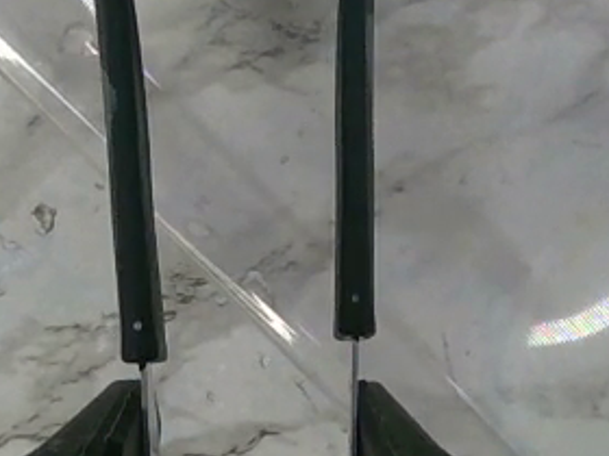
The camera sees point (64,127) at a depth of 214 millimeters.
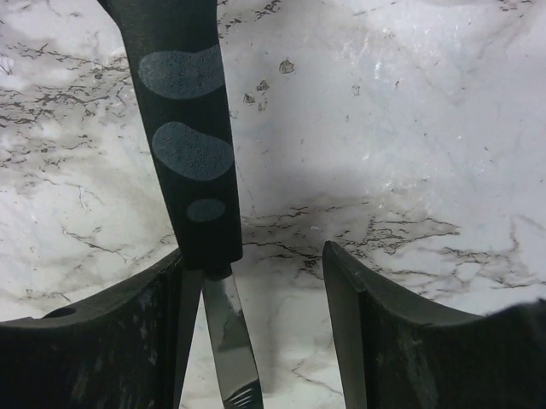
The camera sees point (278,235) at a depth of 155 millimeters.
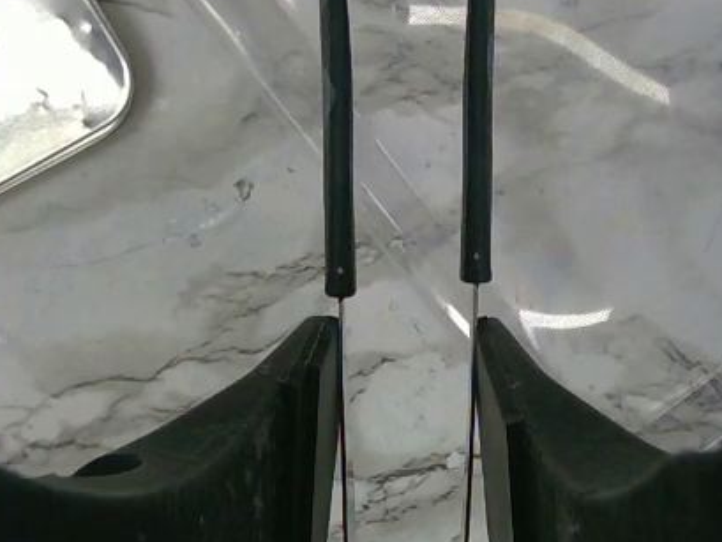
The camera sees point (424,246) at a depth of 253 millimeters.
